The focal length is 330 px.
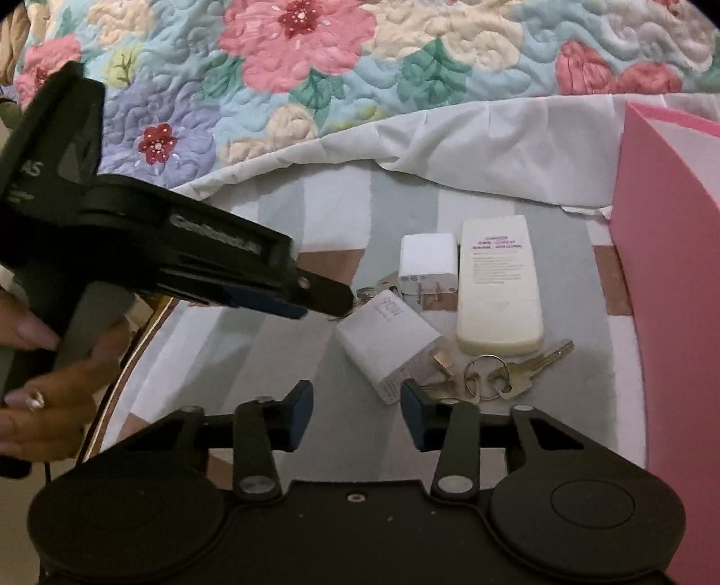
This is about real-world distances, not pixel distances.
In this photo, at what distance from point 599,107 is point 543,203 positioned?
0.103 meters

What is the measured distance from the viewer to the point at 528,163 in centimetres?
22.4

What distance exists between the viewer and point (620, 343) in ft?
0.533

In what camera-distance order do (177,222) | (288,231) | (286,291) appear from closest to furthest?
(177,222) → (286,291) → (288,231)

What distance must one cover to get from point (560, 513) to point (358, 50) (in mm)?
315

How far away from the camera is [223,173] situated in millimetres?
305

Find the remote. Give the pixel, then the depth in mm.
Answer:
[497,293], 202 mm

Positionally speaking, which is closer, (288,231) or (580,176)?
(580,176)

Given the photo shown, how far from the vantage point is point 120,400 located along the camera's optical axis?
301mm

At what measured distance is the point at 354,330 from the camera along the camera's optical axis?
20.9cm

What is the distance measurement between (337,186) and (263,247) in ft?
0.722

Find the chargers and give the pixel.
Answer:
(428, 259)

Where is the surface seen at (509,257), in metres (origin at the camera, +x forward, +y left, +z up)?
(0.216, -0.108, 0.039)

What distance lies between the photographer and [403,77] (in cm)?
22.2

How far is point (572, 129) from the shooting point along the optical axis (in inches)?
7.32

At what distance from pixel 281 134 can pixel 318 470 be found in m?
0.284

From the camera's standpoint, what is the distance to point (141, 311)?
1.229ft

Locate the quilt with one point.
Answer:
[315, 68]

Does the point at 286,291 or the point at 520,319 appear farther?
the point at 520,319

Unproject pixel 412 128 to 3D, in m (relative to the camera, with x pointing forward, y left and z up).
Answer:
(0.244, -0.047, 0.152)
